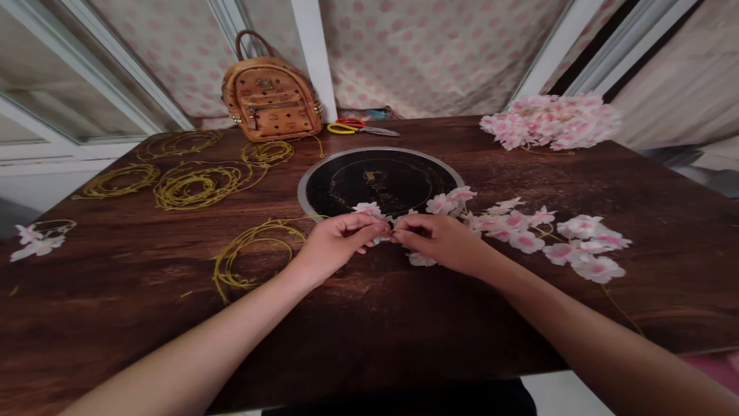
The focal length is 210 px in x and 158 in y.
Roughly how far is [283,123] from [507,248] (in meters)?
0.54

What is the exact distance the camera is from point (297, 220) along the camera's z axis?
0.35 meters

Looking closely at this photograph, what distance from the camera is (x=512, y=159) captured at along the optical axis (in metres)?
0.47

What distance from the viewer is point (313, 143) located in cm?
53.0

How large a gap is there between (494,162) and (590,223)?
22.8 cm

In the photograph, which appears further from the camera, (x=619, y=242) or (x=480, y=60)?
(x=480, y=60)

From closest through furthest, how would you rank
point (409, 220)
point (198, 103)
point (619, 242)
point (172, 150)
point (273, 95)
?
point (409, 220) → point (619, 242) → point (273, 95) → point (172, 150) → point (198, 103)

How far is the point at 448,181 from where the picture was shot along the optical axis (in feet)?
1.38

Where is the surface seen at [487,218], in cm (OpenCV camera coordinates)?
(16.1, 1.7, 29.8)

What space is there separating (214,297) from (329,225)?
0.608ft

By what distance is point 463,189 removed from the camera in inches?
13.91

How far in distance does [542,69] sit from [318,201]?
76.9 cm

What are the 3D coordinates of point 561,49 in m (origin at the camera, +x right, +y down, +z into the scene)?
(0.493, -0.537, 0.510)

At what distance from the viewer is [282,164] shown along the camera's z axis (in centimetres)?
45.9

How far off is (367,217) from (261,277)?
0.568ft

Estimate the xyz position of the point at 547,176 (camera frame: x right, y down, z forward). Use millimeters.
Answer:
(355, -84, 429)

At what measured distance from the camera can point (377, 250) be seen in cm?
31.7

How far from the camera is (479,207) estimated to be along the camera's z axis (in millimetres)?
374

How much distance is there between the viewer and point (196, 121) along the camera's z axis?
2.232 ft

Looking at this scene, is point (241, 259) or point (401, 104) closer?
point (241, 259)

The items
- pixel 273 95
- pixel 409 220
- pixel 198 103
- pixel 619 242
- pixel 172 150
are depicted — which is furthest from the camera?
pixel 198 103

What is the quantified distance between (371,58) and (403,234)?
0.64 meters
